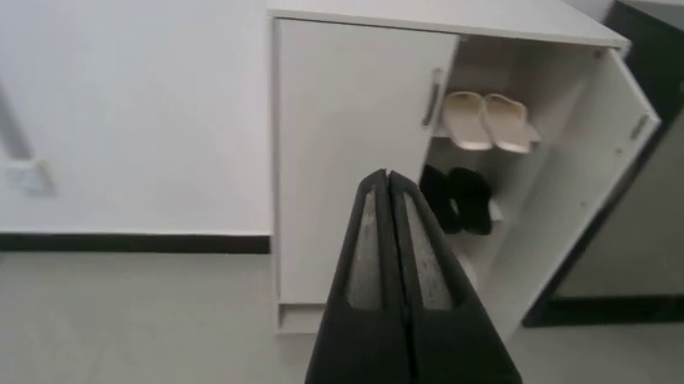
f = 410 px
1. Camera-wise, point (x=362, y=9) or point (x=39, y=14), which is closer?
point (x=362, y=9)
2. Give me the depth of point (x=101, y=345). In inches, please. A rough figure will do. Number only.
43
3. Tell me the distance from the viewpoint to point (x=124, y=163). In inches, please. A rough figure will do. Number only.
43
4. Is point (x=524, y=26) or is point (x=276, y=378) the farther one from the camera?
point (x=276, y=378)
